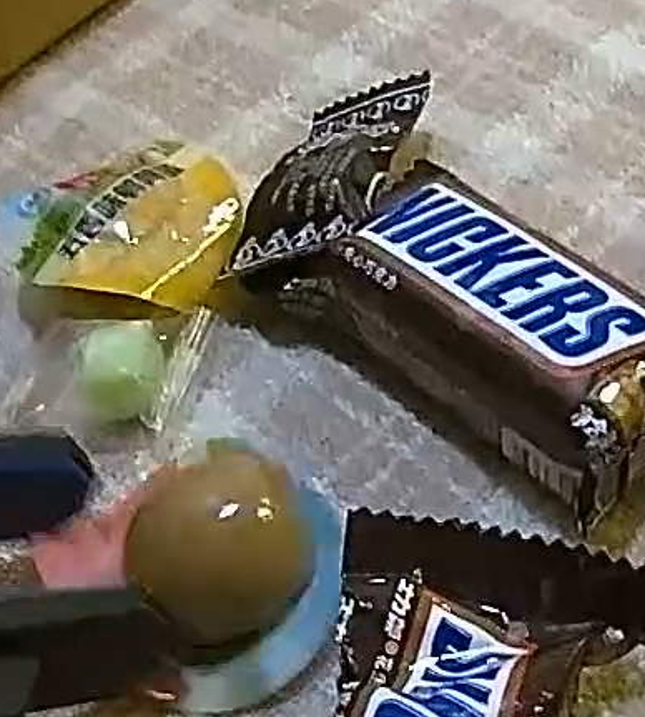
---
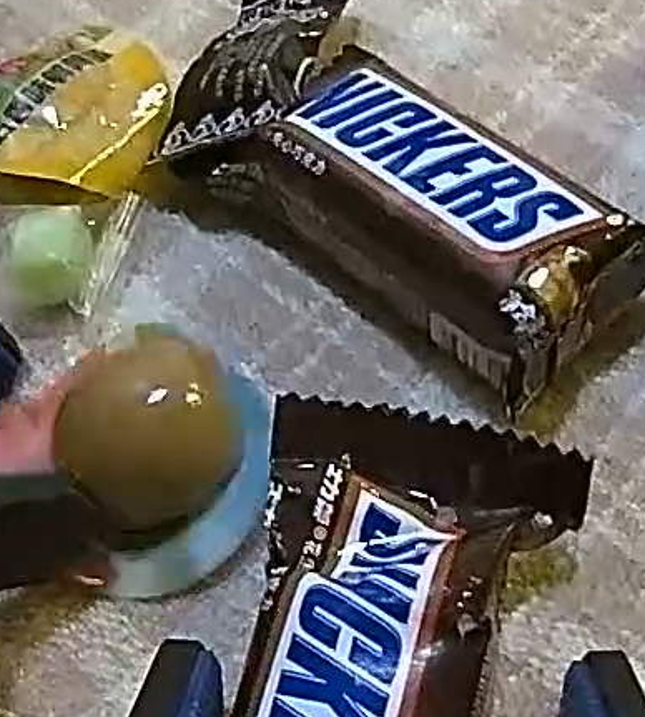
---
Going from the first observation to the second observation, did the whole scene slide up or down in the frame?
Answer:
up
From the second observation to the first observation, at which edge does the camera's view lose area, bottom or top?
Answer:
bottom
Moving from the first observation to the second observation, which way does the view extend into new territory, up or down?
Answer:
down
